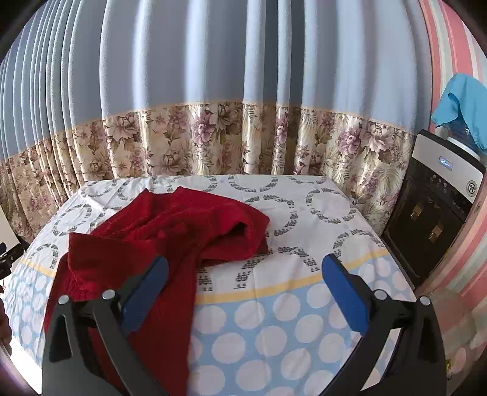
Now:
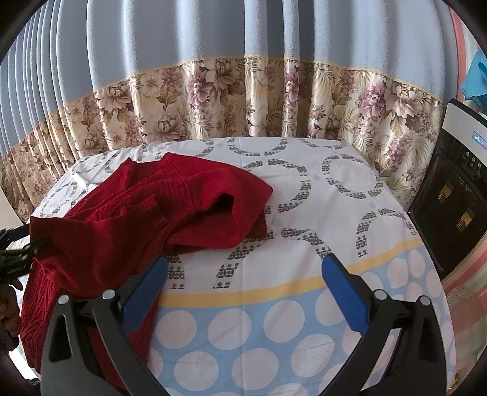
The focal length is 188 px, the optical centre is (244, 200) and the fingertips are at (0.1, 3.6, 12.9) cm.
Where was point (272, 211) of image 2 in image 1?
[270, 235]
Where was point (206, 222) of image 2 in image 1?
[225, 242]
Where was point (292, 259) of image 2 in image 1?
[287, 267]
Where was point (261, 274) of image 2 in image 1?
[267, 277]
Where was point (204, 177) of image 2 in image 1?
[220, 209]
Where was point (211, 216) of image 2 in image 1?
[229, 238]
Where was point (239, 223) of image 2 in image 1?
[251, 242]
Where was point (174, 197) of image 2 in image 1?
[199, 224]
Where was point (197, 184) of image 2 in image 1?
[215, 215]
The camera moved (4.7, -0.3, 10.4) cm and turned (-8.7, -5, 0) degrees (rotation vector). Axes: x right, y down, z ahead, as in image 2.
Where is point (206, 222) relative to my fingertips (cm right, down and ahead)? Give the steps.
Match in image 1: (225, 242)
Lens distortion: small
Without the rotation = (225, 242) rotated by (8.7, 5, 0) degrees = (242, 213)
Disparity in x = 242 − 206 = 36 px
Pixels from centre = 242 − 244 = -2 px
Depth = (focal length × move right − pixels from centre × move ahead) / disparity = (188 × 4.7 − (-2) × 10.4) / 36 = (883.6 − (-20.8)) / 36 = 904.4 / 36 = 25.1 cm
Right of the camera = (x − centre x) × depth / focal length = (206 − 244) × 25.1 / 188 = -5.1 cm
Down from the camera = (y − centre y) × depth / focal length = (222 − 200) × 25.1 / 188 = 2.9 cm
From the fingertips = (right, down, depth) − fingertips = (-5.1, 2.9, 25.1) − (0.1, 3.6, 12.9) = (-5.2, -0.7, 12.2) cm
Between the fingers? no
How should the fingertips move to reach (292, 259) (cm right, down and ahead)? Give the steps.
Match in image 1: (287, 267)
Lens distortion: too large to triangulate
Depth by eye ≈ 23.4 cm
Right of the camera ≈ 6.3 cm
Down from the camera ≈ 7.8 cm
From the fingertips = (right, down, depth) − fingertips = (6.3, 7.8, 23.4) − (0.1, 3.6, 12.9) = (6.2, 4.2, 10.5) cm
Between the fingers? no
